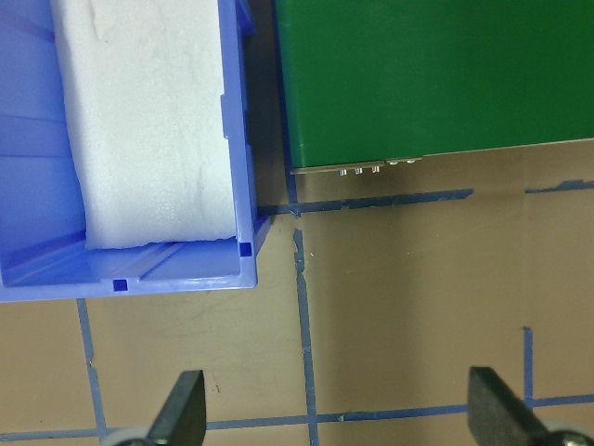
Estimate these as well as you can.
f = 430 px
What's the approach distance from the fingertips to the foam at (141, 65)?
256 millimeters.
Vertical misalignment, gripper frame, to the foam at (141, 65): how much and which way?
176 millimeters up.
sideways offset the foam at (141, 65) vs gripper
160 millimeters left.
